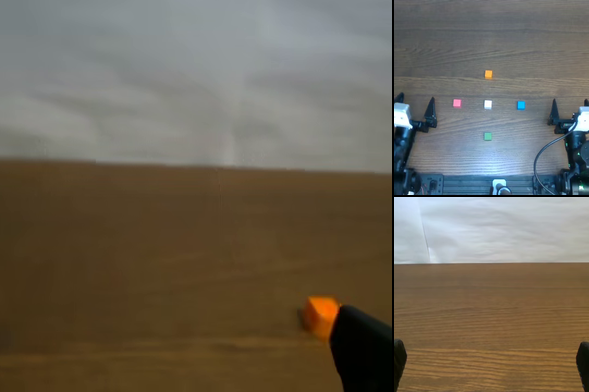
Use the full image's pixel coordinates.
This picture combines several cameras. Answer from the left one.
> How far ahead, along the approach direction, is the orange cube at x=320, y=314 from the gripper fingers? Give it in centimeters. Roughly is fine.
Estimated 19 centimeters.
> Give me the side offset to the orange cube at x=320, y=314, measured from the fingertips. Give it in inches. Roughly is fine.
For the orange cube at x=320, y=314: 6 inches right.
